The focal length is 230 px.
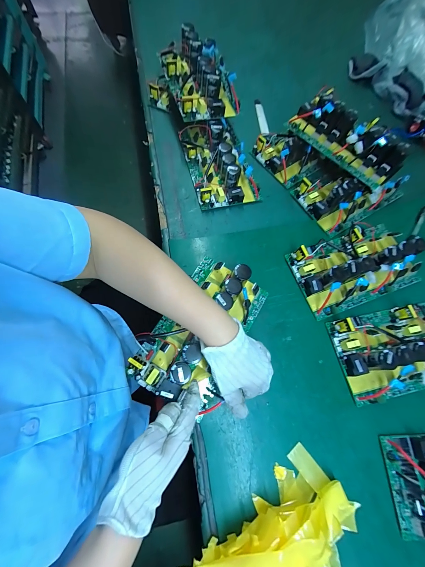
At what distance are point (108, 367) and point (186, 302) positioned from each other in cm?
14.3

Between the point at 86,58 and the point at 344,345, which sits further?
the point at 86,58

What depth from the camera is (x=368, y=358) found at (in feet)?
1.212

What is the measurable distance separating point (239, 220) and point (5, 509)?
0.480 m

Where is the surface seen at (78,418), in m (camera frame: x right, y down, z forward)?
(-0.137, 0.138, 0.235)

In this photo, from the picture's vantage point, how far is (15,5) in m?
1.262

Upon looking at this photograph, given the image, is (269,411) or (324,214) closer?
(269,411)

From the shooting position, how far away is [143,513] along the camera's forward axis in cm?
22.6

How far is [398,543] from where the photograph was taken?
1.040 feet

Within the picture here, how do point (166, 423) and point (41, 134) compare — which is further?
point (41, 134)

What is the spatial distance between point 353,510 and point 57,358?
0.436 metres

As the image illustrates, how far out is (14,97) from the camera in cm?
116.4

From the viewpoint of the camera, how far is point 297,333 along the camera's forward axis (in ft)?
1.346

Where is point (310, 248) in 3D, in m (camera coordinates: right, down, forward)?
(0.196, -0.070, 0.459)

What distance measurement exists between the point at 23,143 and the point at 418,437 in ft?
6.167

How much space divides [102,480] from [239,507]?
0.188 meters

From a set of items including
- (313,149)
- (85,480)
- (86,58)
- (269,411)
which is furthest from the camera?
(86,58)

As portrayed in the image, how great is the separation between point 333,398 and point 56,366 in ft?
1.294

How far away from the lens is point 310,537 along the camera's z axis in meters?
0.265

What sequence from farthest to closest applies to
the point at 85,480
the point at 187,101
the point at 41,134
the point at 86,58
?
the point at 86,58 > the point at 41,134 > the point at 187,101 > the point at 85,480

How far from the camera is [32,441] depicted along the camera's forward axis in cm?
18.8

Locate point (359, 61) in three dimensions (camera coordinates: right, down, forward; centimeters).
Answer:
(45.6, -68.8, 71.3)

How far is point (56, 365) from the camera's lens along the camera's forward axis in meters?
0.220
